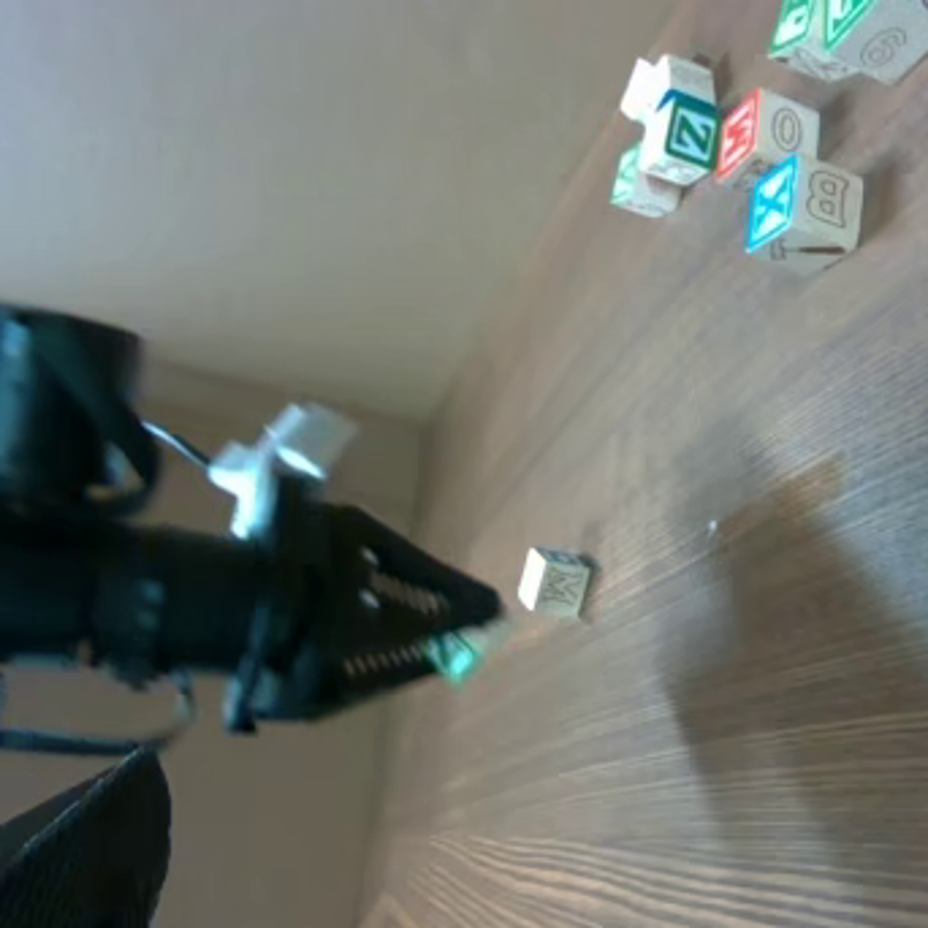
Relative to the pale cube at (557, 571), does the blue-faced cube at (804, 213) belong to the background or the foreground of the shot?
The foreground.
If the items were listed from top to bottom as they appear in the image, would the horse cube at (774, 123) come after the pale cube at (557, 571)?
No.
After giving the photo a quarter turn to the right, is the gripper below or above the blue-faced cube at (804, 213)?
Above.
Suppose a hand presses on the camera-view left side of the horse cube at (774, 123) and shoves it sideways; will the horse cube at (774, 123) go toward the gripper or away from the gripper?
Away from the gripper.
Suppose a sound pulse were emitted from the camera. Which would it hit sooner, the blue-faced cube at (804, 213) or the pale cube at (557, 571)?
The blue-faced cube.
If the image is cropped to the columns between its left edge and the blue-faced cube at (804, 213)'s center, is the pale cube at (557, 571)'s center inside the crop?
Yes.
